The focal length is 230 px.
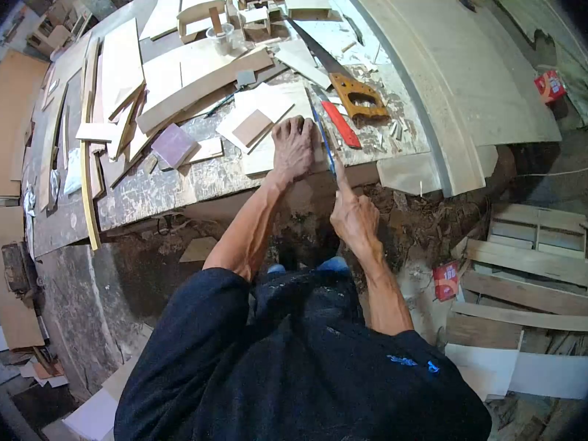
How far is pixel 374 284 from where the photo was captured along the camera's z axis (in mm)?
344

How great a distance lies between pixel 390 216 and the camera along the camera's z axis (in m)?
1.389

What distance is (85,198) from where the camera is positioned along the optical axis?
440 mm

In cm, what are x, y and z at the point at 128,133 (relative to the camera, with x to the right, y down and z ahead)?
(-44.0, -23.2, 44.9)

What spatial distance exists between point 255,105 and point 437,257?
1497mm

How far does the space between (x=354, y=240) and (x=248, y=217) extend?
0.174 meters

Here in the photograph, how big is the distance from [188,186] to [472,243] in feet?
5.990

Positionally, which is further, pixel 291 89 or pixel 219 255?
pixel 291 89

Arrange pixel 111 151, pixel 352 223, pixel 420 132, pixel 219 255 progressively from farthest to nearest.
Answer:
pixel 420 132
pixel 111 151
pixel 352 223
pixel 219 255

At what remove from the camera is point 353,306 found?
460 millimetres

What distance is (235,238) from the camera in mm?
311

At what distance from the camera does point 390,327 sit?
1.067 ft

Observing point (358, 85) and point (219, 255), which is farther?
point (358, 85)

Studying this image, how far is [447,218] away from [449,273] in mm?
396

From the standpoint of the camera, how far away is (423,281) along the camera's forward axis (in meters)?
1.365

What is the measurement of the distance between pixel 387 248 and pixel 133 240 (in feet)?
5.906

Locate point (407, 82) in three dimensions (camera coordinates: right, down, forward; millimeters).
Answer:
(327, -390, 491)

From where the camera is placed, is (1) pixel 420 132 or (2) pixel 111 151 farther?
(1) pixel 420 132

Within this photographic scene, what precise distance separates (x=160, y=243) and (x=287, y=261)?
87.1 centimetres

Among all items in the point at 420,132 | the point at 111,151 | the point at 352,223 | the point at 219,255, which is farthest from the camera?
the point at 420,132

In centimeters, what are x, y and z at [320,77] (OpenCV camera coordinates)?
(7.1, -36.6, 49.3)

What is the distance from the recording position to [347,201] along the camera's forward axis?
1.234 ft

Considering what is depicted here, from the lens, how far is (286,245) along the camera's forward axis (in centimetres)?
133.8
